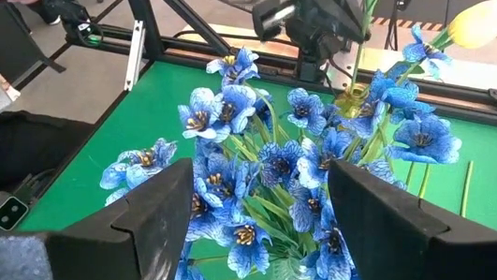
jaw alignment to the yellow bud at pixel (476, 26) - right by 14.8 centimetres, up by 4.5 centimetres
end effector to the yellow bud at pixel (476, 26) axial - 11.0 centimetres
